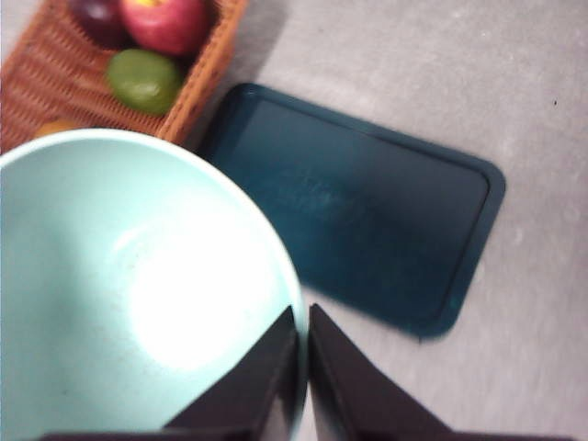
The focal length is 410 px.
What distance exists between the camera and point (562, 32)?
0.375m

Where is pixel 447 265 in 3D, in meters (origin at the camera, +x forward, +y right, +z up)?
(0.337, 0.119, -0.038)

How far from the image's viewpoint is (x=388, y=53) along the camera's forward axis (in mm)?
396

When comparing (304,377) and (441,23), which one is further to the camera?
(441,23)

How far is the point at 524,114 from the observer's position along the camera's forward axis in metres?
0.362

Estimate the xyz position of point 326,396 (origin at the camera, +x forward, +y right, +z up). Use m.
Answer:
(0.087, 0.005, -0.037)

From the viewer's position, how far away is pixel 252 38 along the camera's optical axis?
16.62 inches

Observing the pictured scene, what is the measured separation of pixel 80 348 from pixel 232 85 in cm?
31.3

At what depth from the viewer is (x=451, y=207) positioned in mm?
348

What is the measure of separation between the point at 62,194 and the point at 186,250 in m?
0.045

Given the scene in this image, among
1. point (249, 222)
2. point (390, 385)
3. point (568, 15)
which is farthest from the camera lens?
point (568, 15)

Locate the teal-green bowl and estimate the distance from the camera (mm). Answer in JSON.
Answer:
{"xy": [139, 286], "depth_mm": 162}

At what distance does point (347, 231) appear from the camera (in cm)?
35.6

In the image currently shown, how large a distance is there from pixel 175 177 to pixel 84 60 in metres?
0.378

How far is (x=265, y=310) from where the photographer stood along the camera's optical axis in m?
0.149

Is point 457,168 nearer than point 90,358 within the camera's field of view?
No

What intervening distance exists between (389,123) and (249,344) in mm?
279

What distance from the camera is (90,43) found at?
1.403ft
